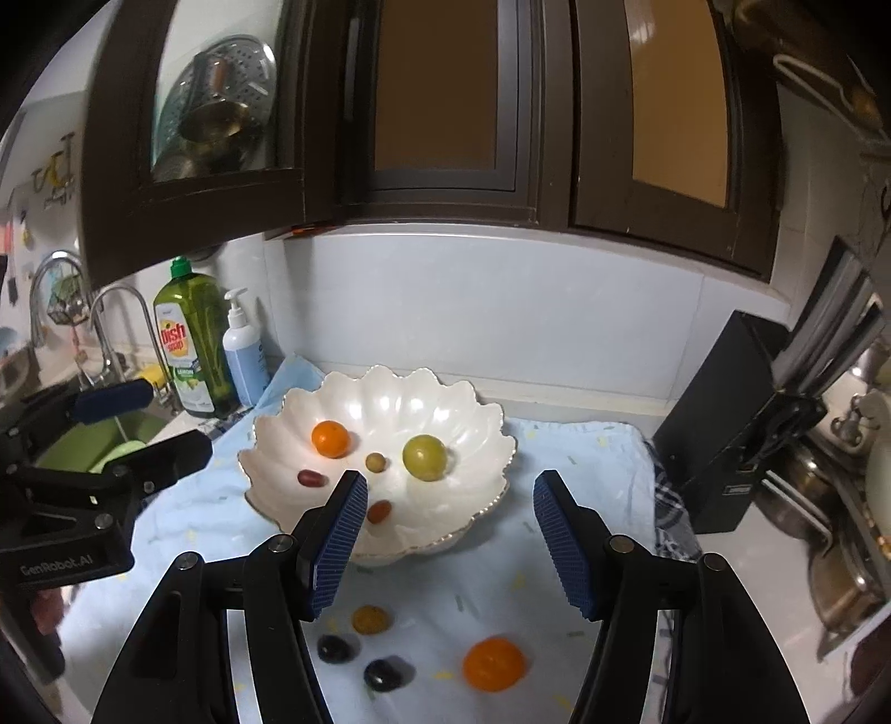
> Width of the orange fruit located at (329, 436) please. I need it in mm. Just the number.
47
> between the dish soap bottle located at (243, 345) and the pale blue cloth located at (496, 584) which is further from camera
dish soap bottle
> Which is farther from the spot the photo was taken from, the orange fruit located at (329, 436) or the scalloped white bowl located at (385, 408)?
scalloped white bowl
